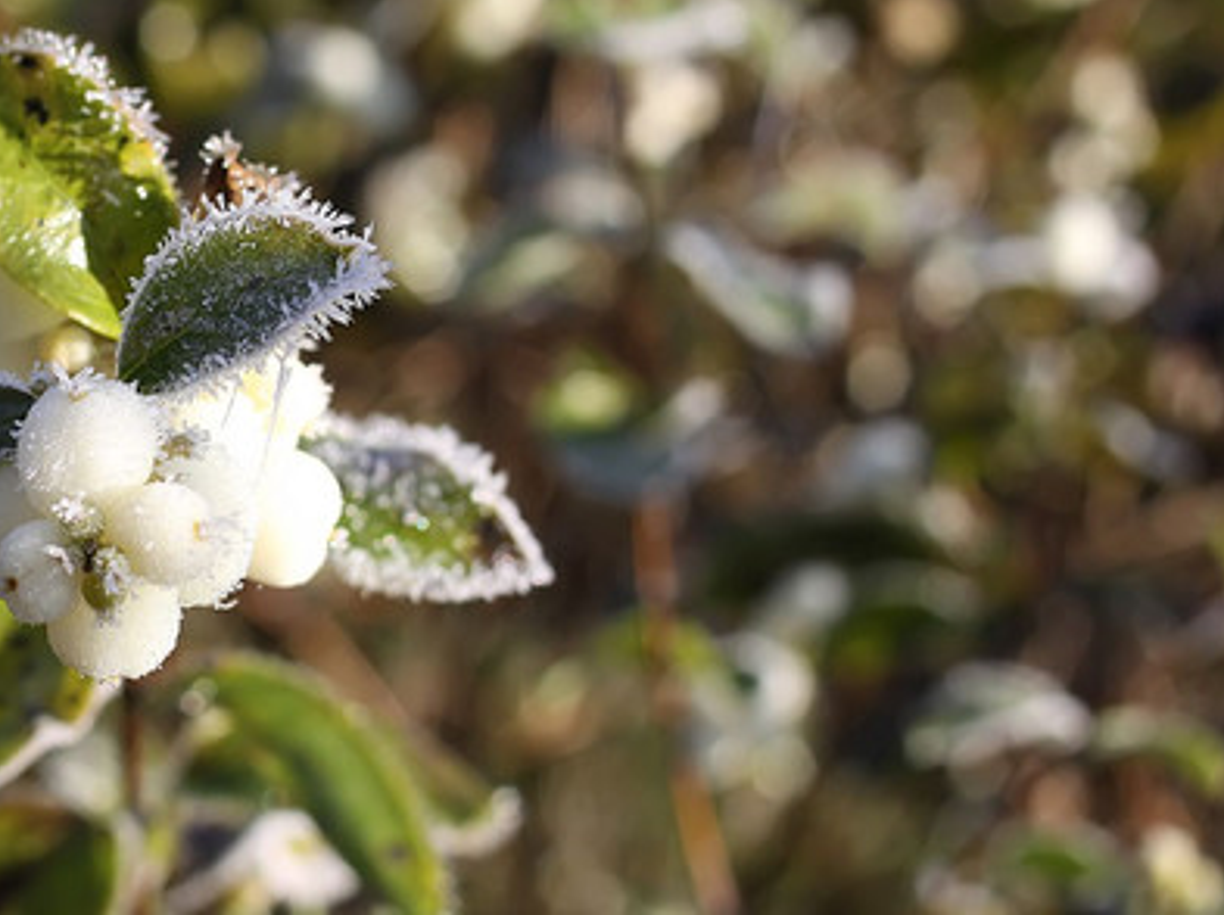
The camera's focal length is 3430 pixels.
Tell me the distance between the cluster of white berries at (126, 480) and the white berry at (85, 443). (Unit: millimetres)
Estimated: 4 mm.
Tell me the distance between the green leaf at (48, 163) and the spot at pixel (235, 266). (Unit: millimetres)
Estimated: 23 mm.
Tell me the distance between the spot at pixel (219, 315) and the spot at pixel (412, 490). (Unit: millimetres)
Estimated: 38 mm.
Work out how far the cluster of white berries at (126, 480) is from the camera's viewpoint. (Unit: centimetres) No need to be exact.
That's 25 cm.
